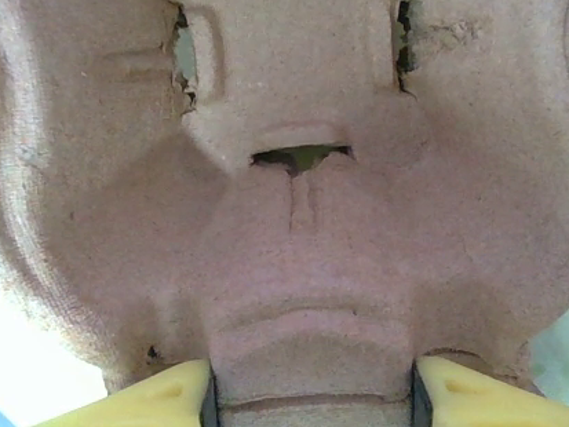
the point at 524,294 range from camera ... 8.2 cm
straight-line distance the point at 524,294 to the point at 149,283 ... 6.2 cm
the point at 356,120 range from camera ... 11.5 cm
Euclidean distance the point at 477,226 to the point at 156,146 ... 6.3 cm
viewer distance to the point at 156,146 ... 10.8 cm
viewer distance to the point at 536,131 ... 7.9 cm
